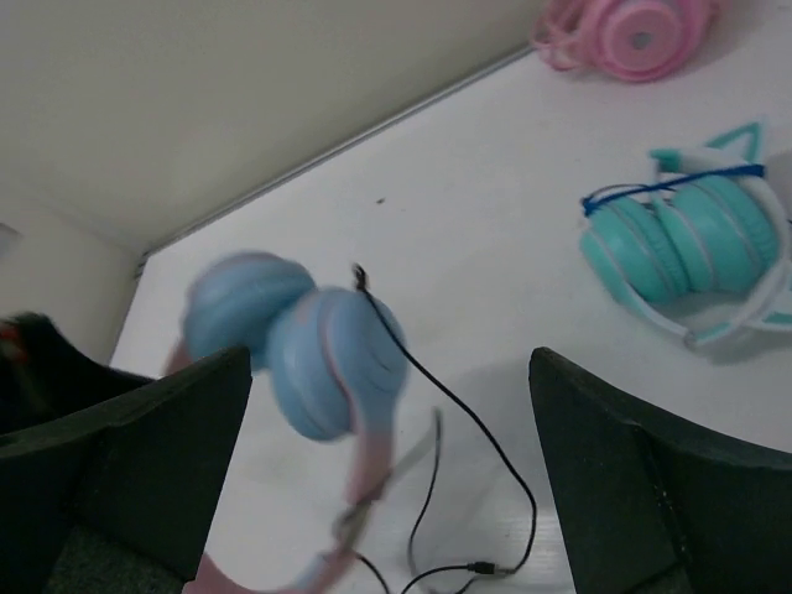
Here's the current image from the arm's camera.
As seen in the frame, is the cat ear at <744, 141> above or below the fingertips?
Above.

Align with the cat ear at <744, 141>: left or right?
Right.

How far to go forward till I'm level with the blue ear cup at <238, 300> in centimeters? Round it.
9 cm.

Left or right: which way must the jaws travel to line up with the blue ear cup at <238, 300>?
Left.

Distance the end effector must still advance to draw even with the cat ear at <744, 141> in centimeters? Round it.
24 cm.

